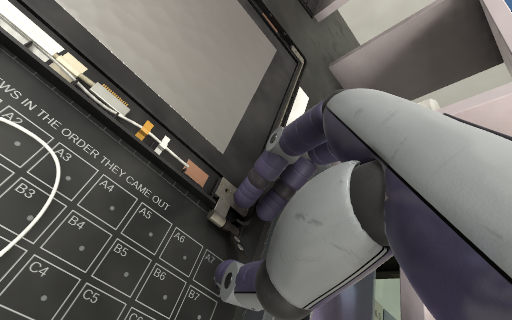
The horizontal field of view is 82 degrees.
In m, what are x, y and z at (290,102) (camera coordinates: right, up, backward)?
(0.035, 0.058, -0.297)

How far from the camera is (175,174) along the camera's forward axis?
0.176 m

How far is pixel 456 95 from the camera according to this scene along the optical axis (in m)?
1.511

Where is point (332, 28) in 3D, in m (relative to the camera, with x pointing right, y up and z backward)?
(0.124, 0.213, -0.476)

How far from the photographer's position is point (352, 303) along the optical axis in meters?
0.215

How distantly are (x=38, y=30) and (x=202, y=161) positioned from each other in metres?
0.112

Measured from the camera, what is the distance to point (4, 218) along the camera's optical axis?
0.121m

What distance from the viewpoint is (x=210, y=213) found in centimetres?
18.8

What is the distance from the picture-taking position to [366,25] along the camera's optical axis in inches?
55.00

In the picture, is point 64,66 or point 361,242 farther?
point 64,66

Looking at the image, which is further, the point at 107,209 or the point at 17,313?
the point at 107,209

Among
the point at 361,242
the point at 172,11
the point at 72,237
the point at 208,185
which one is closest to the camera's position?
the point at 361,242

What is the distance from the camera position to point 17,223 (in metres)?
0.123

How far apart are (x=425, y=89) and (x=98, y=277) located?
424 mm

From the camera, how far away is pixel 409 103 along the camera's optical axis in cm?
9.4

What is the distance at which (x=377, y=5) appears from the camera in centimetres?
132.4

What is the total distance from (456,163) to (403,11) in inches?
60.76

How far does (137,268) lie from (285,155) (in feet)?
0.331

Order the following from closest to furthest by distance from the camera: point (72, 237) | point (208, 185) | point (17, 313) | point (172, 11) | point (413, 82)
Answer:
point (17, 313), point (72, 237), point (208, 185), point (172, 11), point (413, 82)

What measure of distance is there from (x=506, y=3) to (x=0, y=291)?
378mm

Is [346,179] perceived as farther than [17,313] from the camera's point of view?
No

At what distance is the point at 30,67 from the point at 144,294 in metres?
0.127

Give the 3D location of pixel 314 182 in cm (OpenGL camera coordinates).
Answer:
(1.8, -0.7, -9.0)
